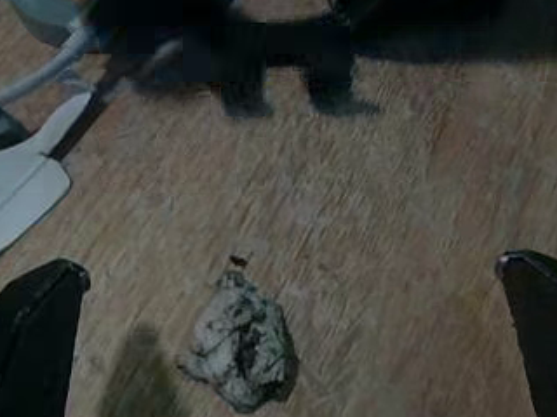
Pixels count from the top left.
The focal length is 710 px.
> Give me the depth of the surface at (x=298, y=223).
About 0.145 meters
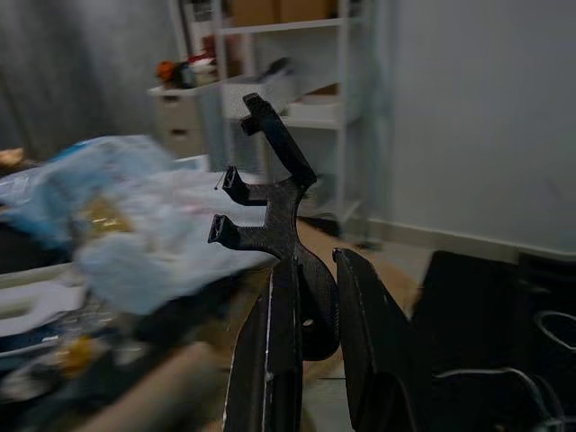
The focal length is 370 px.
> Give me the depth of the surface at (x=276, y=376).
About 0.066 meters
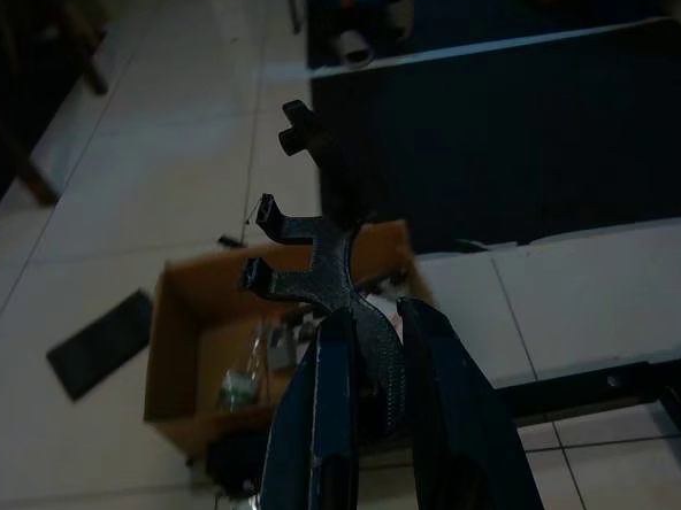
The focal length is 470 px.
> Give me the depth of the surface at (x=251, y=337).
About 0.905 meters
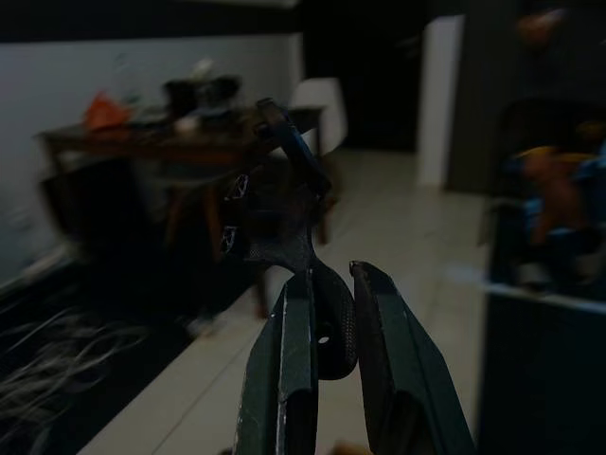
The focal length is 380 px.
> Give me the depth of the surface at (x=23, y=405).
About 1.133 meters
